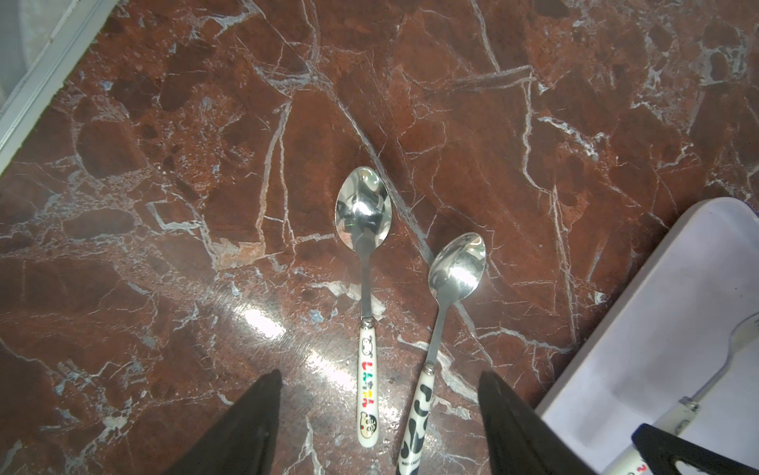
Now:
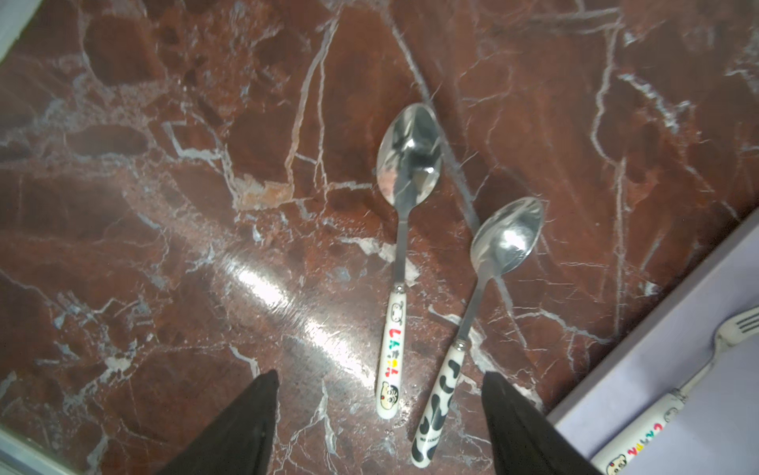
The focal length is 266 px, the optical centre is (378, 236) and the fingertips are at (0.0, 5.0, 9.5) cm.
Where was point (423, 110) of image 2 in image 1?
[368, 173]
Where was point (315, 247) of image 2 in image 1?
[288, 295]
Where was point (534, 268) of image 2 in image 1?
[489, 291]
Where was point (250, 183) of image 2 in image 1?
[226, 245]
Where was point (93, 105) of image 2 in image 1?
[85, 195]
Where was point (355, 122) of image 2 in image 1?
[314, 183]
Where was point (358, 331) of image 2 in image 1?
[335, 367]
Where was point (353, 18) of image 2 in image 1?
[304, 99]
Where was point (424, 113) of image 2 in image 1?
[369, 175]
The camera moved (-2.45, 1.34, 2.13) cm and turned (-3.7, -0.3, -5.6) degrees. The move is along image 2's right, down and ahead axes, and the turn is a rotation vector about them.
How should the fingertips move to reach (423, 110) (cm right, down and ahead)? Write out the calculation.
In image 1: (368, 173)
Lens distortion: small
With the camera's turn undone = (368, 173) rotated by (3.7, 0.3, 5.6) degrees = (376, 154)
Parallax in x = 376 - 423 = -47 px
Pixels from centre = 376 - 378 = -2 px
Depth = (focal length × move right - pixels from centre × move ahead) / parallax = (266 × (-2.45) - (-2) × 2.13) / (-47) = (-651.7 - (-4.26)) / (-47) = -647.44 / (-47) = 13.8 cm
Right of the camera ≈ 2.4 cm
Down from the camera ≈ -6.1 cm
From the fingertips = (right, down, depth) - fingertips = (2.4, -6.1, 13.8) - (0.0, 5.0, 9.5) = (2.4, -11.1, 4.3) cm
If I closed now, would that point be between the fingertips? no
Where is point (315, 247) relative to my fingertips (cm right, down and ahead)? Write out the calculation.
In image 1: (288, 295)
Lens distortion: small
With the camera's turn undone = (288, 295) rotated by (3.7, 0.3, 5.6) degrees = (286, 268)
Parallax in x = 286 - 315 = -29 px
Pixels from centre = 286 - 378 = -92 px
Depth = (focal length × move right - pixels from centre × move ahead) / parallax = (266 × (-2.45) - (-92) × 2.13) / (-29) = (-651.7 - (-195.96)) / (-29) = -455.74 / (-29) = 15.7 cm
Right of the camera = (x - centre x) × depth / focal length = (315 - 378) × 15.7 / 266 = -3.7 cm
Down from the camera = (y - centre y) × depth / focal length = (247 - 236) × 15.7 / 266 = 0.6 cm
From the fingertips = (right, down, depth) - fingertips = (-3.7, 0.6, 15.7) - (0.0, 5.0, 9.5) = (-3.7, -4.4, 6.2) cm
If I closed now, would that point be between the fingertips? no
